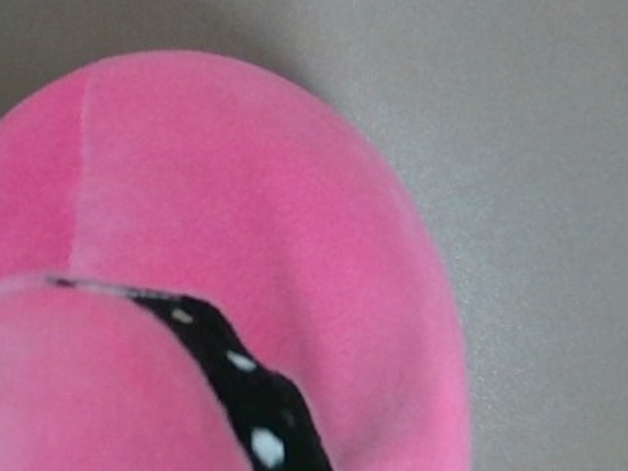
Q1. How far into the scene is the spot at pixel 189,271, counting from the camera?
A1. About 6.3 in from the camera.

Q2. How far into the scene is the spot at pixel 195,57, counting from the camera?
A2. About 9.6 in from the camera.

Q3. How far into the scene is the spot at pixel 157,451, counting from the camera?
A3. About 3.2 in from the camera.

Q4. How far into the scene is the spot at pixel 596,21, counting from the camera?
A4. About 10.0 in from the camera.

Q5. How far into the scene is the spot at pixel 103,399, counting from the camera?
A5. About 3.2 in from the camera.

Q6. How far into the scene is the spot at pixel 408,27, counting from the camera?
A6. About 9.9 in from the camera.

